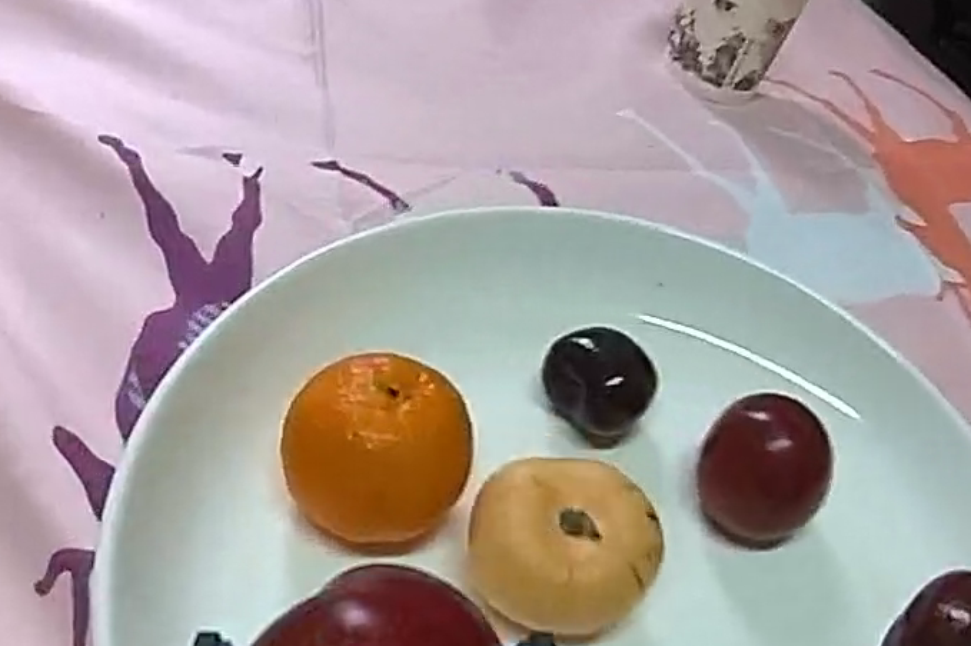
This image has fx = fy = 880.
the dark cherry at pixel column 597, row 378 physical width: 3.2cm
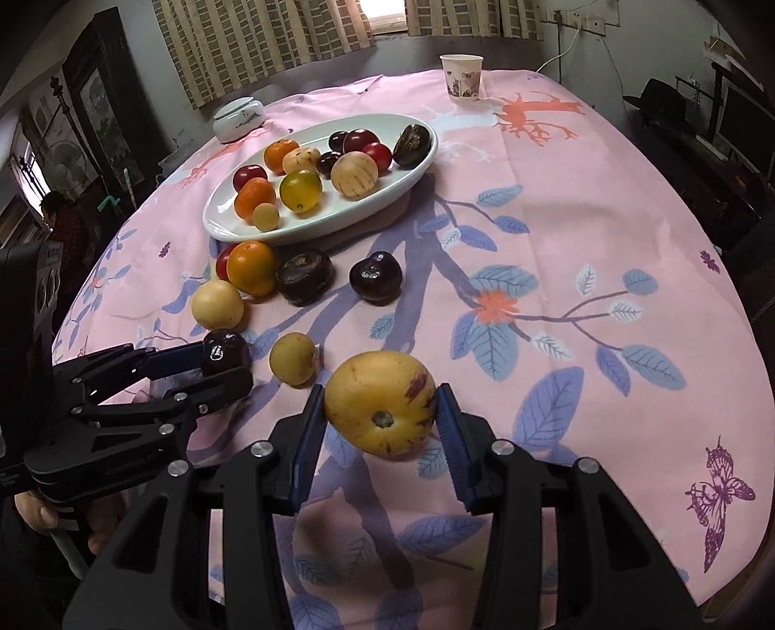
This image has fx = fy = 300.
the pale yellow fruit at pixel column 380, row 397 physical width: 4.3cm
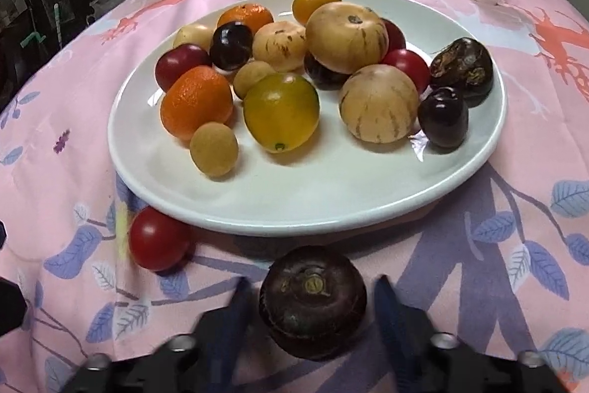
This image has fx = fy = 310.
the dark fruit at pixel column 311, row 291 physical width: 3.9cm
